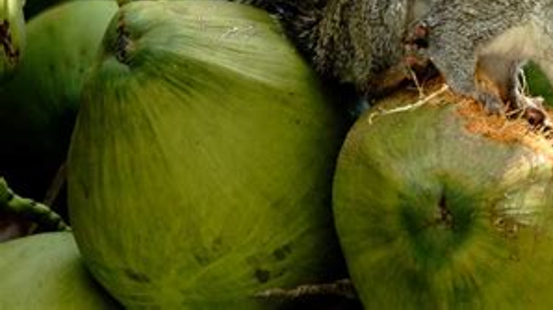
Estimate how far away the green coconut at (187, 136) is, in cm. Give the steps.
Edges: (205, 0), (205, 309)
Real size ≈ 19.5 cm
Apparent size = 309 - 0 = 309 px
Focal length ≈ 7070 px
Depth = focal length * real size / apparent size = 7070 * 19.5 / 309 = 446.2 cm
